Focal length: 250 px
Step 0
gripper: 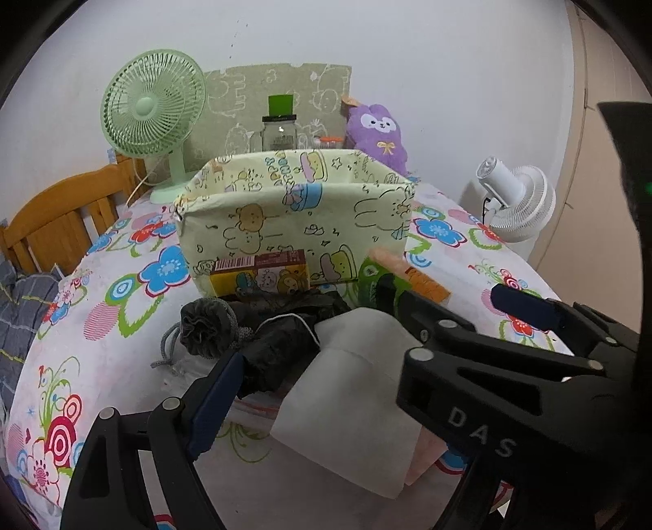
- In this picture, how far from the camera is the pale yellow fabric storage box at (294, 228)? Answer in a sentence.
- I'd estimate 187 mm.
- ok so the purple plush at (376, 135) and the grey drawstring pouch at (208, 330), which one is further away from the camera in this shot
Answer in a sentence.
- The purple plush, it's more distant.
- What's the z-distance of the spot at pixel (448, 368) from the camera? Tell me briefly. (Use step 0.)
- Estimated at 62 mm.
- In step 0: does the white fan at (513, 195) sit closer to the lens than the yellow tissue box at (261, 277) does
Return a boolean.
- false
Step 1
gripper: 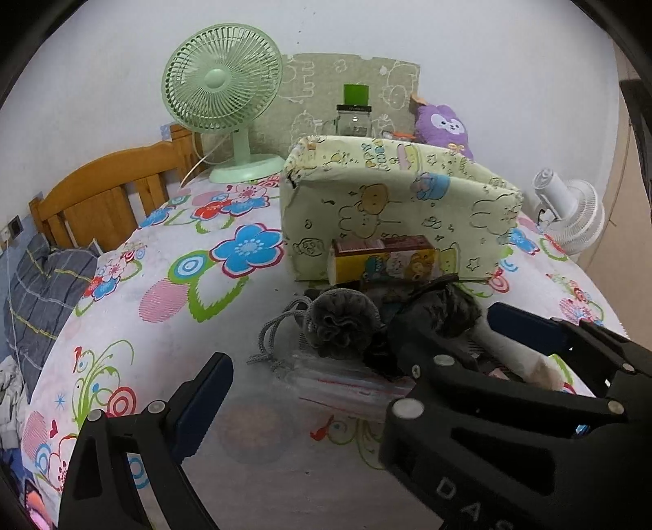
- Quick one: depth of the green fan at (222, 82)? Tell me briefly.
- Approximately 271 mm.
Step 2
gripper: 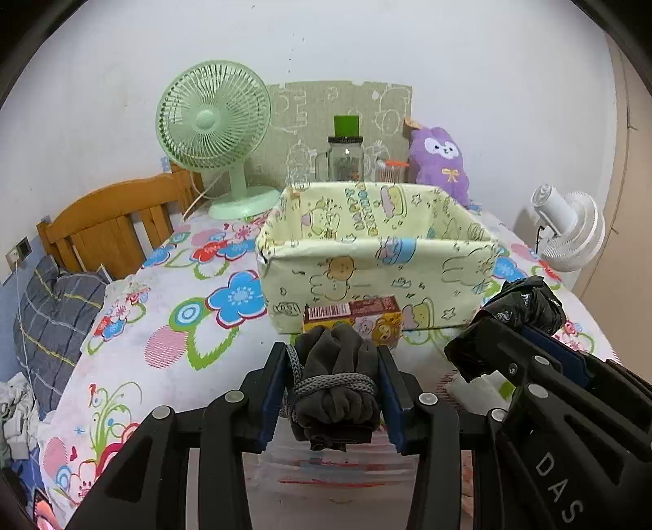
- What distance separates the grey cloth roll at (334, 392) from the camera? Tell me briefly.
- Somewhere near 86 mm.
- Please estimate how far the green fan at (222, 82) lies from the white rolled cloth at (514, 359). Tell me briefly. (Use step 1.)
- 495 mm
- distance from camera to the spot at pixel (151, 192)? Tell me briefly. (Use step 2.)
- Approximately 543 mm.
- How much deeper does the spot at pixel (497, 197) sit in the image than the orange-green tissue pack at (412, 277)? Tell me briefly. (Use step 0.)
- Estimated 450 mm.
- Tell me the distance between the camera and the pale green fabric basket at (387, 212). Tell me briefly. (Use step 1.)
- Somewhere near 167 mm.
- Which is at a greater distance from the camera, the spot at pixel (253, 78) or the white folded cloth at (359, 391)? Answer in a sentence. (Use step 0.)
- The spot at pixel (253, 78) is further away.
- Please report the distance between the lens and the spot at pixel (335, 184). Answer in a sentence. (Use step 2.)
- The depth is 284 mm.
